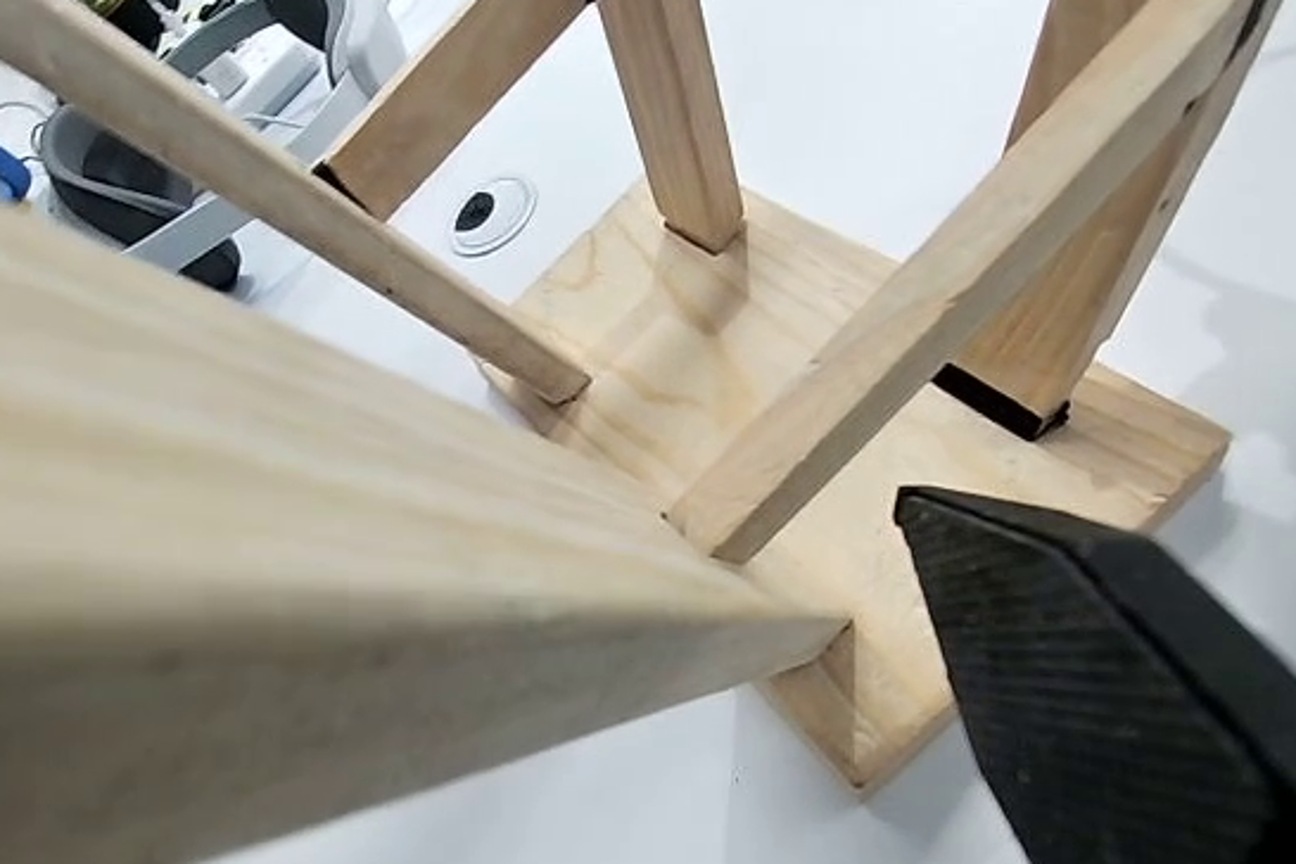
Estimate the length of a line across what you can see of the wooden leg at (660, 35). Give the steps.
Actual size ~ 3.3 cm
Edge pixels: (613, 50), (704, 23)
Size in pixels = sqrt((704 - 613)**2 + (50 - 23)**2) = 95 px
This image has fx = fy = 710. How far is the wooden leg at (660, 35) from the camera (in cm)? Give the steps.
Distance = focal length * actual size / size in pixels = 710 * 3.3 / 95 = 24.7 cm
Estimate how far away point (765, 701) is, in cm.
22.7
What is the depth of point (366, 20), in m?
0.467
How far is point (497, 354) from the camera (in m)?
0.266
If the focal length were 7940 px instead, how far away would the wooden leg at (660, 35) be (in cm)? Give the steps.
Distance = focal length * actual size / size in pixels = 7940 * 3.3 / 95 = 275.8 cm
